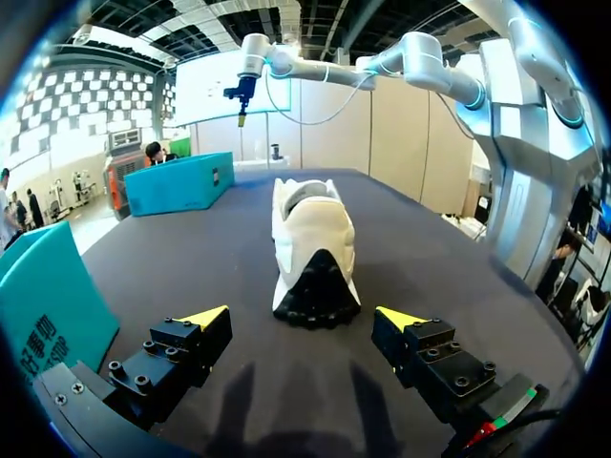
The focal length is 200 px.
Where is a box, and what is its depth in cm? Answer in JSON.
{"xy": [185, 183], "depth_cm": 47.3}
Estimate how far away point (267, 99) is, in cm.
136.7
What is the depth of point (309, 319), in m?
0.180
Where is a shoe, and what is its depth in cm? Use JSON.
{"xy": [312, 229], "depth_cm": 15.8}
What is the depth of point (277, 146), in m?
1.859
